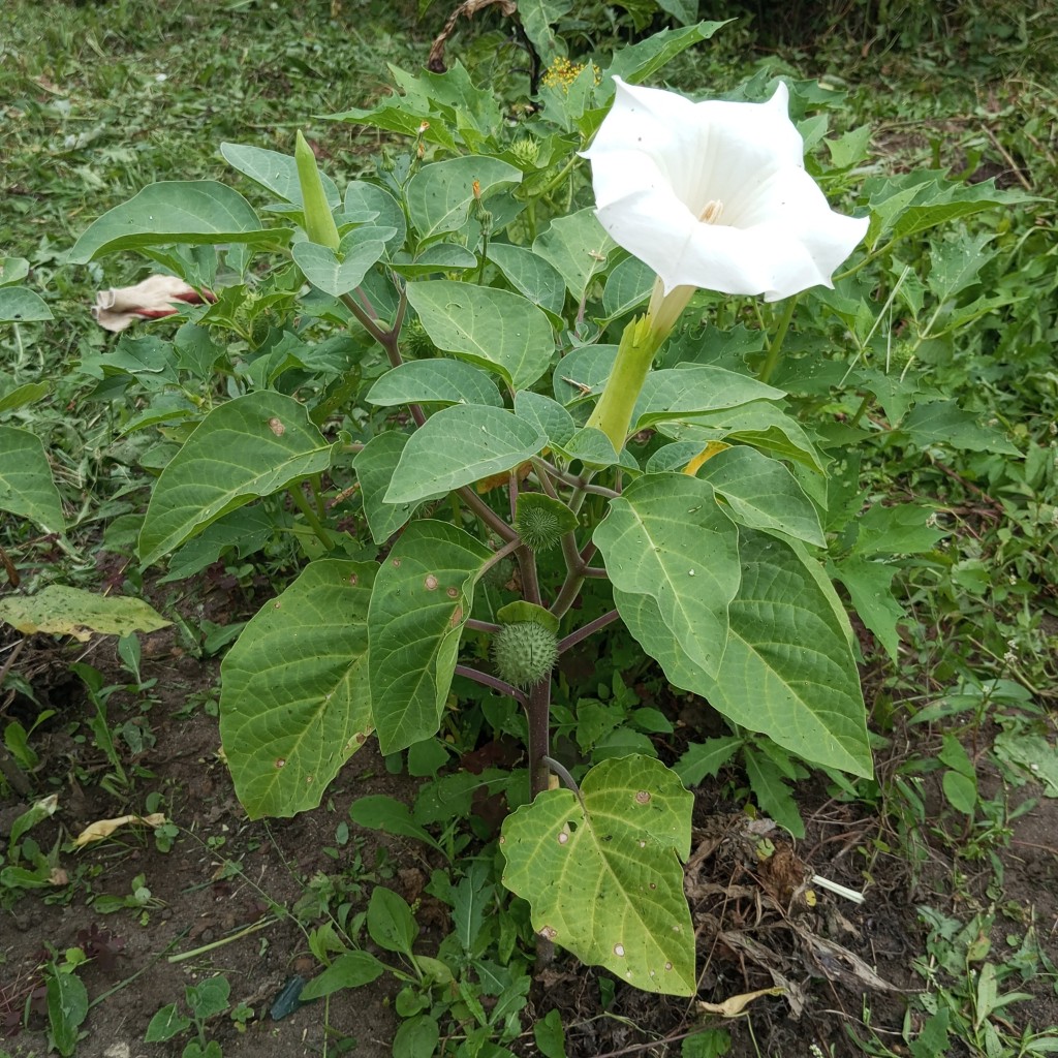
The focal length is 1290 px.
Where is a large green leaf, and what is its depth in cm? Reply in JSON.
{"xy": [299, 690], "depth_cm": 75.0}
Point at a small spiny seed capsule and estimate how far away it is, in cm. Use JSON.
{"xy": [524, 653], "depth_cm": 74.7}
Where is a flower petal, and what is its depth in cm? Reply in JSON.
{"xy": [720, 186], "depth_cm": 64.8}
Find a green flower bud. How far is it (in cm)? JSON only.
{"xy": [314, 198], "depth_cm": 69.1}
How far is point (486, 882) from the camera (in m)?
0.881
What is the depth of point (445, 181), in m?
0.771
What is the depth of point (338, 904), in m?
0.891
